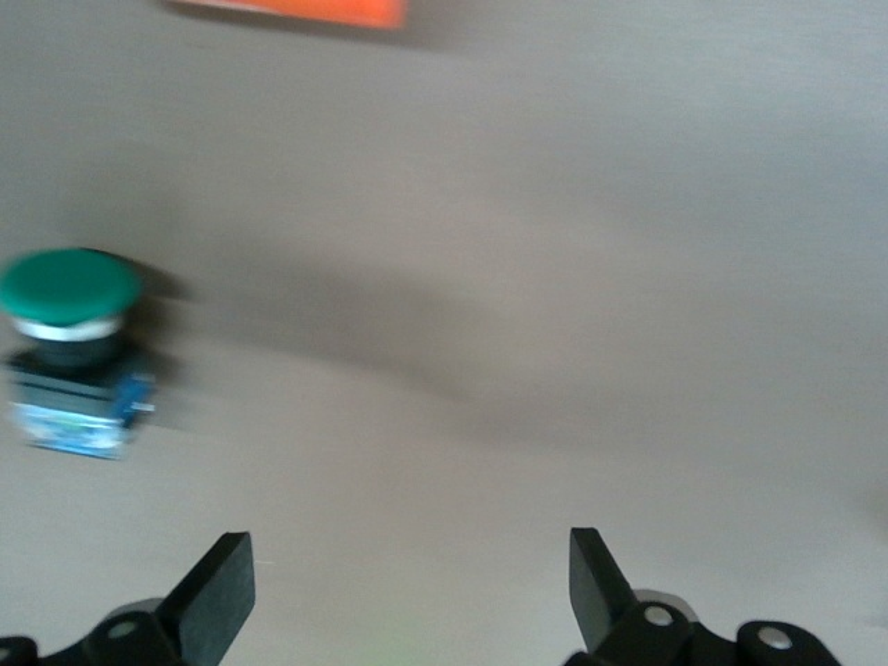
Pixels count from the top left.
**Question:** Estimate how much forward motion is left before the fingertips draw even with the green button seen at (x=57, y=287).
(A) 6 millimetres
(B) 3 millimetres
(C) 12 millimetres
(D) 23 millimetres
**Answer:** D

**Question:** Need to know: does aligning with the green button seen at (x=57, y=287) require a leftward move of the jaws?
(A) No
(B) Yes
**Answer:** B

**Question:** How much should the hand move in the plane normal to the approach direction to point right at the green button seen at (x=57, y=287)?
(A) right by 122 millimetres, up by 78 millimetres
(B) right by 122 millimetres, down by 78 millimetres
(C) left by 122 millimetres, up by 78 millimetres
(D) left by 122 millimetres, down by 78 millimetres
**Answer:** C

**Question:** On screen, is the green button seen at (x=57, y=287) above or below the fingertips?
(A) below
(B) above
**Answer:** B

